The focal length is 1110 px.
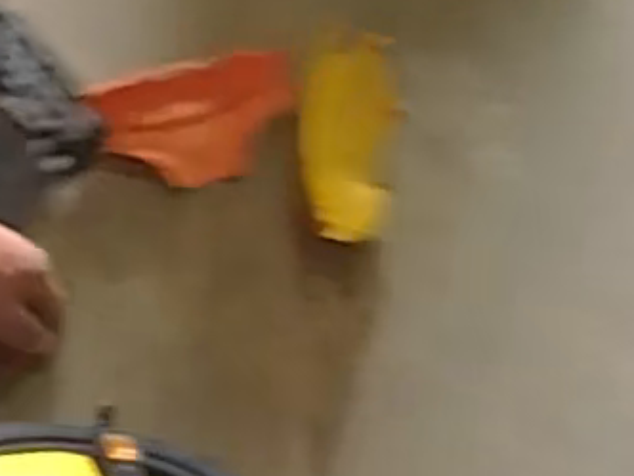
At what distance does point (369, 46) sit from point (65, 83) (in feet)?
1.44

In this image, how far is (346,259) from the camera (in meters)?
1.53

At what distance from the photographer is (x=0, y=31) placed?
1.47 m

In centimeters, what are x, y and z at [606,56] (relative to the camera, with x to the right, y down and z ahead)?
(41.7, -26.4, 169.1)

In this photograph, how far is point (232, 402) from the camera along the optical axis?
1.45 meters

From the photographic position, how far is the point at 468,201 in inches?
61.88

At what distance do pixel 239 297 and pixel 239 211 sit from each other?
0.392ft

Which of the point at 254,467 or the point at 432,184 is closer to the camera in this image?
the point at 254,467

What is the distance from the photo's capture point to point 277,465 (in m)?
1.43

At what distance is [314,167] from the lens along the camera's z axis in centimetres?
154.9

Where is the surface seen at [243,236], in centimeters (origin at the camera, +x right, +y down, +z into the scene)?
(-10.1, -0.3, 151.5)

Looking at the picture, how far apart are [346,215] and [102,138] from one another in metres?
0.35

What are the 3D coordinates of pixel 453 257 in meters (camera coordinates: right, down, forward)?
(0.184, 0.027, 1.551)

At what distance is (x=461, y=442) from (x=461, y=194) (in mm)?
341

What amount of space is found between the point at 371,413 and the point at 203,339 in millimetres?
243

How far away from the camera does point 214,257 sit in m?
1.50

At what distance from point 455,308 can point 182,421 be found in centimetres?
39.9

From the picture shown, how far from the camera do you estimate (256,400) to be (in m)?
1.46

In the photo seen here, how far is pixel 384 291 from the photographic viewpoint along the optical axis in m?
1.53
